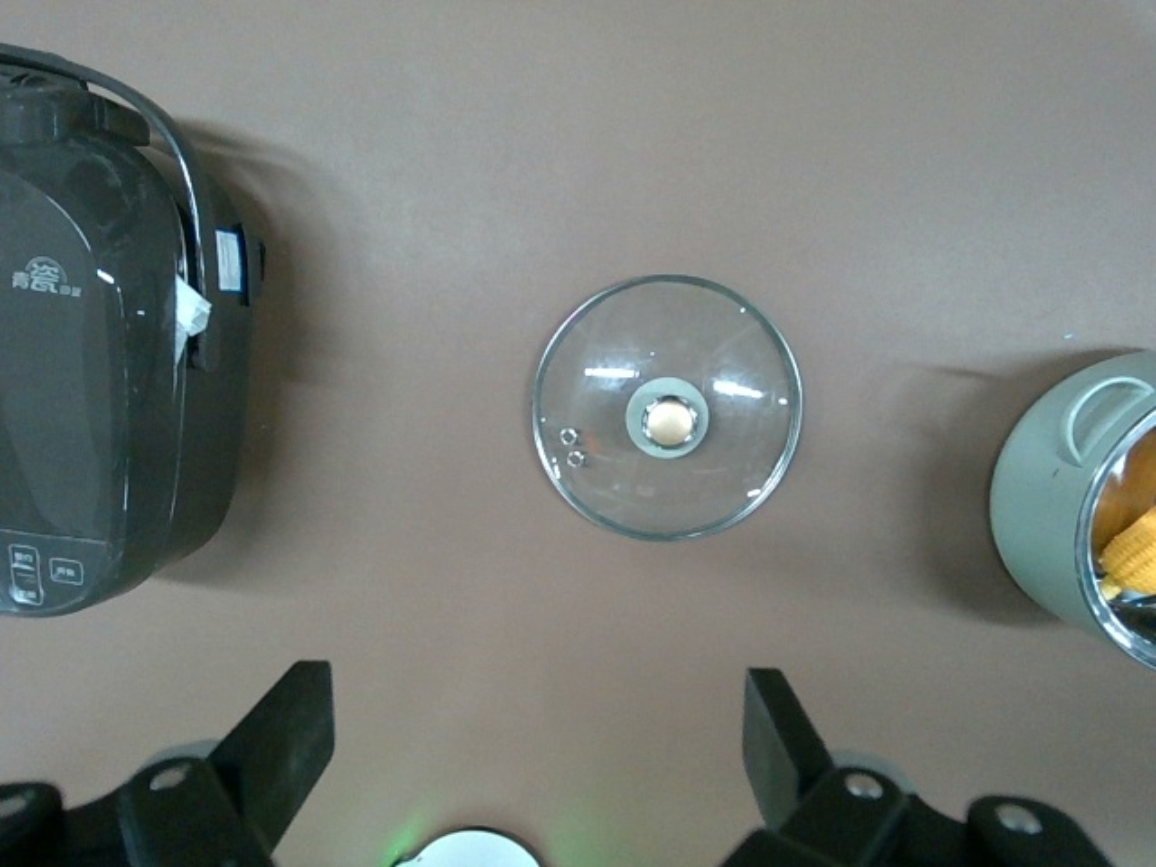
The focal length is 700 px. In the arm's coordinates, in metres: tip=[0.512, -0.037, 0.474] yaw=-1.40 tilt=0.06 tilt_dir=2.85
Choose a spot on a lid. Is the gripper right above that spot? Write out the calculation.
Lid: at (669, 389)
Spot straight below the gripper: (587, 433)
Gap right in the picture ≈ 0.070 m
Gap up in the picture ≈ 0.042 m
Picture right, in the arm's axes = (cos(yaw), sin(yaw)) = (cos(-1.40), sin(-1.40)) = (0.170, -0.985)
Picture up, in the arm's axes = (-sin(yaw), cos(yaw)) = (0.985, 0.170)
Move = gap right · picture right + gap up · picture up = 0.070 · (0.170, -0.985) + 0.042 · (0.985, 0.170) = (0.053, -0.062) m
Goal = tip + move = (0.512, -0.037) + (0.053, -0.062) = (0.565, -0.099) m
Distance to move = √(0.053² + (-0.062)²) = 0.082 m
Lined up (within 0.02 m)? 0.082 ≥ 0.02, so no
